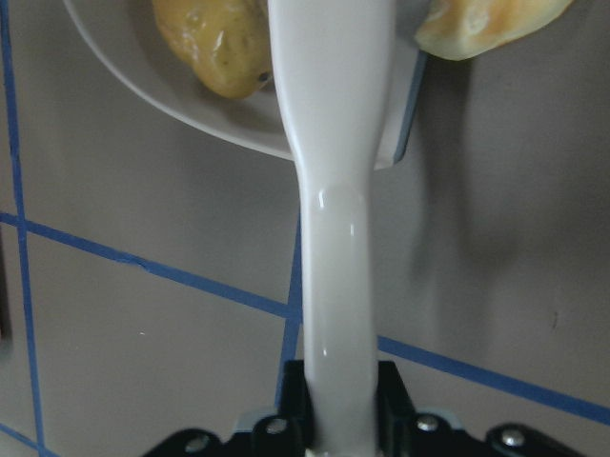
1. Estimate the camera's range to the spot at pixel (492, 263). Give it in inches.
~8.8 in
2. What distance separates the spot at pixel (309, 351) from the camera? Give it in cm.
~14.0 cm
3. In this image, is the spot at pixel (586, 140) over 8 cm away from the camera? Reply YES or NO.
YES
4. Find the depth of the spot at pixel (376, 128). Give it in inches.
~5.4 in
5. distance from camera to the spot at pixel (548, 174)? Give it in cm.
~20.5 cm
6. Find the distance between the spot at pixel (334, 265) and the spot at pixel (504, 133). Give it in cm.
~12.3 cm
